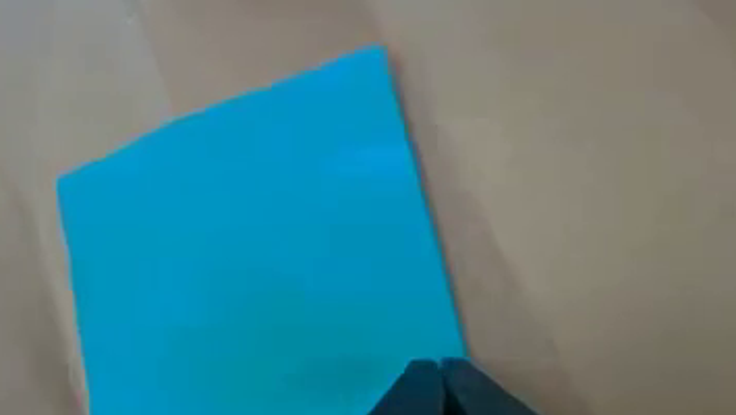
The depth of the spot at pixel (434, 135) is 4.4in.
Between the wooden counter at (703, 162) and the spot at pixel (448, 9), the one that comes first in depth is the wooden counter at (703, 162).
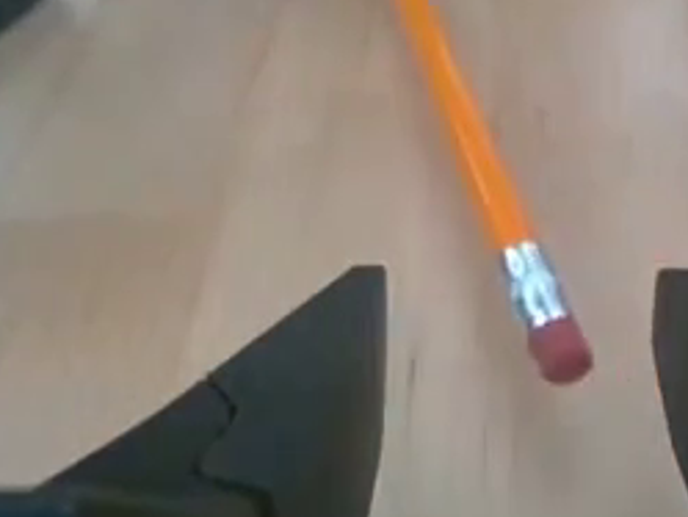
The depth of the spot at pixel (56, 17) is 8.6in.
Between the spot at pixel (258, 449) and the orange pencil at (454, 114), the one that comes first in depth is the spot at pixel (258, 449).
